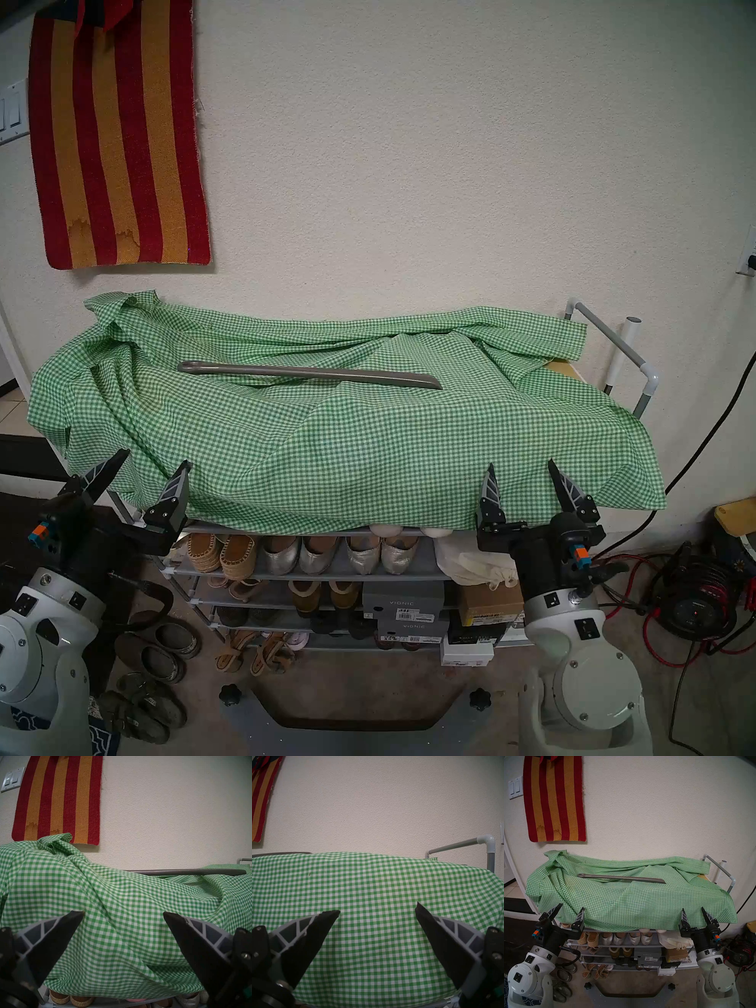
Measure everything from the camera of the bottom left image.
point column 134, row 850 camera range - 51 cm
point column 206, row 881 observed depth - 29 cm
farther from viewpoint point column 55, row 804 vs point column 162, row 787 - Point column 162, row 787
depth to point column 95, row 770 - 43 cm
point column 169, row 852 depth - 53 cm
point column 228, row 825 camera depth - 56 cm
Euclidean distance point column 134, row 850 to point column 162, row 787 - 31 cm
